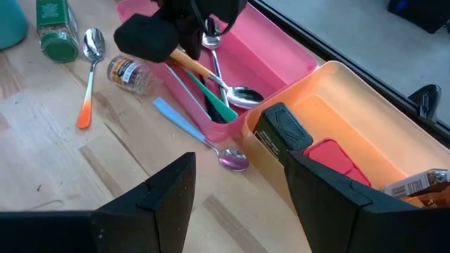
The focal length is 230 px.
For the fingers to line up with the orange-tipped spoon at <94, 46>, the hand should shift 21.0 centimetres left.
From the end effector fingertips to the small jar at <130, 74> it is 25.4 centimetres.
In the gripper's frame, the orange-tipped spoon at <94, 46> sits relative to its pointing line, up or down, at 4.6 centimetres up.
From where the picture was taken, the orange-tipped spoon at <94, 46> is about 34.8 centimetres away.
